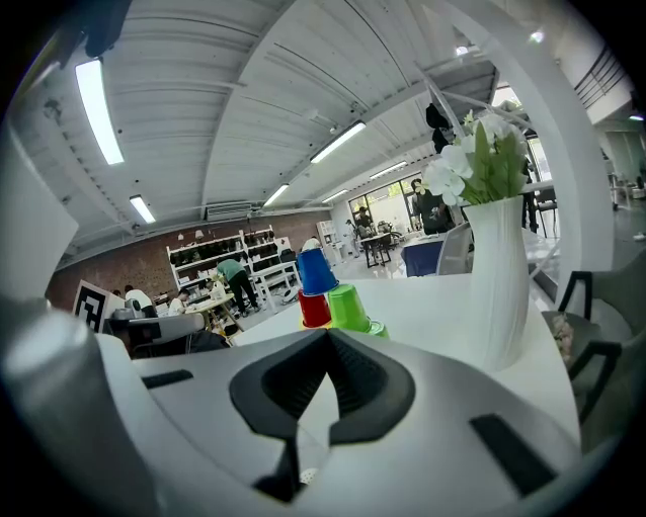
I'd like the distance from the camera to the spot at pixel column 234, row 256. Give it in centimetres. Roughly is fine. about 404cm
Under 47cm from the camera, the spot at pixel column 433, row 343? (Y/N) Y
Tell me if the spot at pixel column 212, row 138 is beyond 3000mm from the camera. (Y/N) N
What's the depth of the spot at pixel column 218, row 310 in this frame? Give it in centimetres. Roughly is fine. about 321cm
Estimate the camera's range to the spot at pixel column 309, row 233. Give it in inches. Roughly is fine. about 210in
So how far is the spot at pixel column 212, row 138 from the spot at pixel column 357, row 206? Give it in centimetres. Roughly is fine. about 446cm
